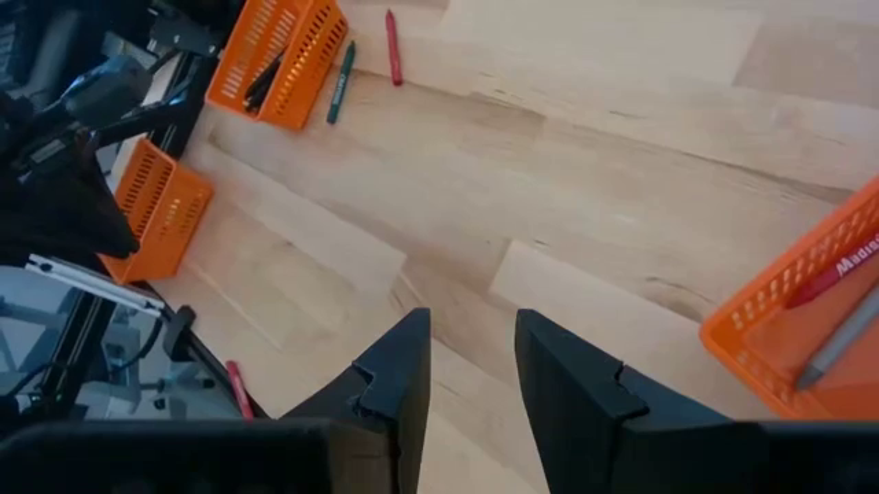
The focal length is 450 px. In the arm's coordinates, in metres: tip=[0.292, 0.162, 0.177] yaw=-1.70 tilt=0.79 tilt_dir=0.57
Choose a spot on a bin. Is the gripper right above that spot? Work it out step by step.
Bin: pixel (823, 305)
Where the gripper would land: (628, 339)
Error right in the image ≈ 0.094 m
Error up in the image ≈ 0.016 m
Image right, in the arm's axes = (cos(yaw), sin(yaw)) = (cos(-1.70), sin(-1.70)) = (-0.129, -0.992)
Image up, in the arm's axes = (-sin(yaw), cos(yaw)) = (0.992, -0.129)
Move = error right × image right + error up × image up = 0.094 × (-0.129, -0.992) + 0.016 × (0.992, -0.129) = (0.004, -0.095) m
Goal = tip + move = (0.292, 0.162) + (0.004, -0.095) = (0.296, 0.067) m
Distance to move = √(0.004² + (-0.095)²) = 0.095 m
Lined up (within 0.02 m)? 0.095 ≥ 0.02, so no
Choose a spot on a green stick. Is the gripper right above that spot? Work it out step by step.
Green stick: pixel (341, 85)
Where the gripper would land: (628, 339)
Error right in the image ≈ -0.248 m
Error up in the image ≈ 0.250 m
Image right, in the arm's axes = (cos(yaw), sin(yaw)) = (cos(-1.70), sin(-1.70)) = (-0.129, -0.992)
Image up, in the arm's axes = (-sin(yaw), cos(yaw)) = (0.992, -0.129)
Move = error right × image right + error up × image up = -0.248 × (-0.129, -0.992) + 0.250 × (0.992, -0.129) = (0.280, 0.214) m
Goal = tip + move = (0.292, 0.162) + (0.280, 0.214) = (0.572, 0.376) m
Distance to move = √(0.280² + 0.214²) = 0.352 m
Lined up (within 0.02 m)? 0.352 ≥ 0.02, so no
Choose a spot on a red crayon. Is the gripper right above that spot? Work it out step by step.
Red crayon: pixel (393, 28)
Where the gripper would land: (628, 339)
Error right in the image ≈ -0.187 m
Error up in the image ≈ 0.294 m
Image right, in the arm's axes = (cos(yaw), sin(yaw)) = (cos(-1.70), sin(-1.70)) = (-0.129, -0.992)
Image up, in the arm's axes = (-sin(yaw), cos(yaw)) = (0.992, -0.129)
Move = error right × image right + error up × image up = -0.187 × (-0.129, -0.992) + 0.294 × (0.992, -0.129) = (0.316, 0.148) m
Goal = tip + move = (0.292, 0.162) + (0.316, 0.148) = (0.608, 0.310) m
Distance to move = √(0.316² + 0.148²) = 0.349 m
Lined up (within 0.02 m)? 0.349 ≥ 0.02, so no
